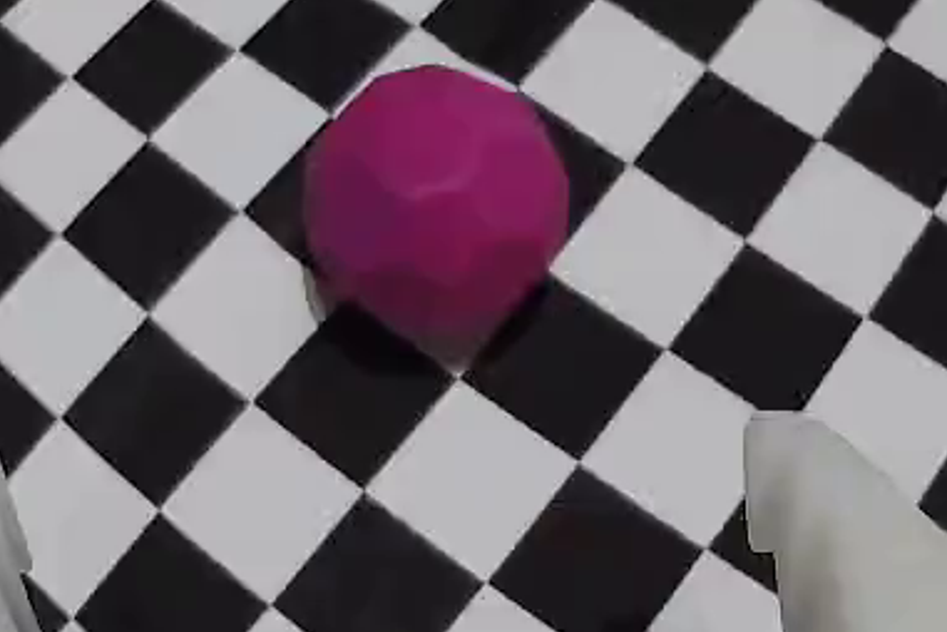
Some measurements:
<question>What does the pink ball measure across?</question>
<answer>1.3 in</answer>
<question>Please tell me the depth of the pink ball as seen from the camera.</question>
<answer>6.3 in</answer>
